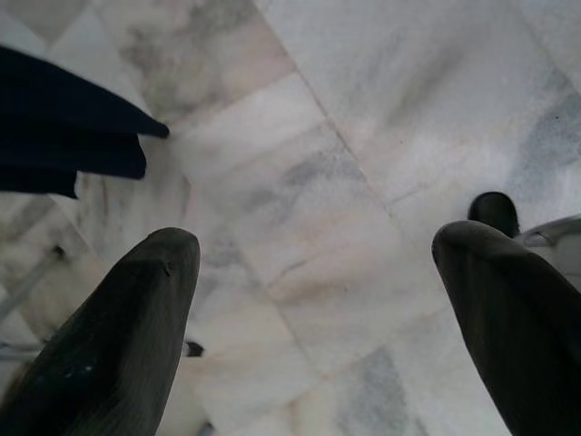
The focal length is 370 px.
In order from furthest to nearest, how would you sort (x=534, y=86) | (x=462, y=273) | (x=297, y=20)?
(x=297, y=20) → (x=534, y=86) → (x=462, y=273)

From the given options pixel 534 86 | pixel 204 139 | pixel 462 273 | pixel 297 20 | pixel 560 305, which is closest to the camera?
pixel 560 305

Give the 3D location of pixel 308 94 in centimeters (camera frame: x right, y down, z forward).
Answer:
(2.5, -21.9, 64.4)

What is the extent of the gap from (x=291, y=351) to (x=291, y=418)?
127 millimetres

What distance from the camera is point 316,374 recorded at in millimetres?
661

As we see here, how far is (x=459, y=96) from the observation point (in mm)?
569

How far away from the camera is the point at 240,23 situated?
680 millimetres

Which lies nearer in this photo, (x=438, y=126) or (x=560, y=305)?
(x=560, y=305)

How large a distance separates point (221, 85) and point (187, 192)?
21.7cm

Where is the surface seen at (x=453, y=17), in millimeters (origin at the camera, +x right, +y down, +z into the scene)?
(248, -313, 567)

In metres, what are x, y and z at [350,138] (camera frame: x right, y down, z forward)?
(0.096, -0.136, 0.624)

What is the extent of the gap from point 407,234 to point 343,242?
0.11 m

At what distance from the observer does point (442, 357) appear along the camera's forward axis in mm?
592

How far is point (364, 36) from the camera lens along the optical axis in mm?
609

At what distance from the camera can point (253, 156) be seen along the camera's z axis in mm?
683

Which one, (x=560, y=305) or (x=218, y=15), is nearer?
(x=560, y=305)

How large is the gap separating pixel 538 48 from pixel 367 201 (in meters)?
0.33

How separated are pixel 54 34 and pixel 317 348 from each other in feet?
3.05

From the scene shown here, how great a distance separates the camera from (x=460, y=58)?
56.7cm

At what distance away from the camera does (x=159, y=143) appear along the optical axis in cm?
75.3

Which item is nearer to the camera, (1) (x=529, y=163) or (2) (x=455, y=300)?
(2) (x=455, y=300)

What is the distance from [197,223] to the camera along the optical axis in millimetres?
731

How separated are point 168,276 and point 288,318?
24.67 inches
